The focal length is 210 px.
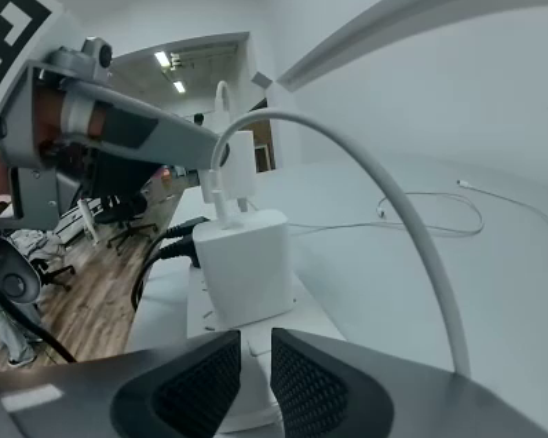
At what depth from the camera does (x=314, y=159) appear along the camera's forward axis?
2195 millimetres

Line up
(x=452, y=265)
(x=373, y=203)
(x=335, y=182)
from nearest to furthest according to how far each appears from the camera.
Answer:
(x=452, y=265) → (x=373, y=203) → (x=335, y=182)

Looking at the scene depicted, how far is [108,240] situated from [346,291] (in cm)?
302.8

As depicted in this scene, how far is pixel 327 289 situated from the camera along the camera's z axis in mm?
188

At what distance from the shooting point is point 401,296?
0.533ft

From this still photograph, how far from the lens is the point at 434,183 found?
0.425 m

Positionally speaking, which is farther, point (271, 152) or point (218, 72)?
point (218, 72)

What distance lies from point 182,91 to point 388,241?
19.414 feet

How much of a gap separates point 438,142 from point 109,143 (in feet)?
3.822

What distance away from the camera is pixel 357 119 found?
1.340m

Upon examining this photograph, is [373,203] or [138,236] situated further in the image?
[138,236]

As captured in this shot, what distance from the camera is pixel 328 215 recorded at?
1.134 feet

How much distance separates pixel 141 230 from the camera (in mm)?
2429

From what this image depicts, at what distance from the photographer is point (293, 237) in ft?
0.953

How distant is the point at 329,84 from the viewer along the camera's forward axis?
152.9cm

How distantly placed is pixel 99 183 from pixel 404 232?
345 millimetres

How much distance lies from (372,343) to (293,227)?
0.686 ft

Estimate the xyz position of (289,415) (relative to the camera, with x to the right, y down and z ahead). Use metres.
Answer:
(0.009, 0.092, 0.074)

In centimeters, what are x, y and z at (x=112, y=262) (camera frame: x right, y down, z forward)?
(-166.5, 43.3, 175.2)

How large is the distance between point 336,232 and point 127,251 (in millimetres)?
2412

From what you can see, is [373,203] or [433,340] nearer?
[433,340]

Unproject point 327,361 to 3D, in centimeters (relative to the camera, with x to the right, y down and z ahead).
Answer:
(2.0, 5.2, 6.6)

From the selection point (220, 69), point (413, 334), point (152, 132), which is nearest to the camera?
point (152, 132)
